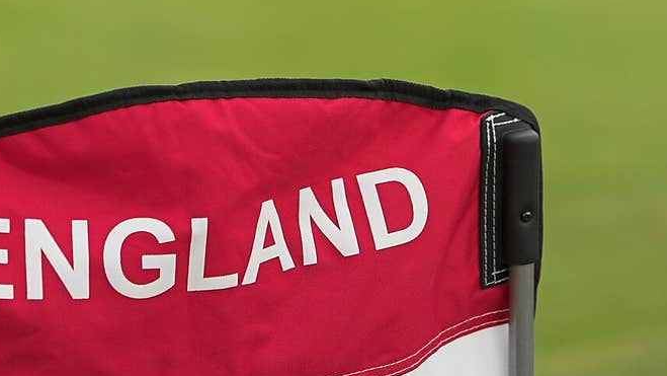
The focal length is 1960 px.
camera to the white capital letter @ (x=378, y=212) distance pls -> 1.40 meters
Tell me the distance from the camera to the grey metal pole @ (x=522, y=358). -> 1.47 meters
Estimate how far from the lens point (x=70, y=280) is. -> 1.34 meters
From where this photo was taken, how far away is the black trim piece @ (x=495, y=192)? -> 1.46 meters
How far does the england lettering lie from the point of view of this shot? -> 1.35 meters
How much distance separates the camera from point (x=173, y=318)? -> 1.36 meters
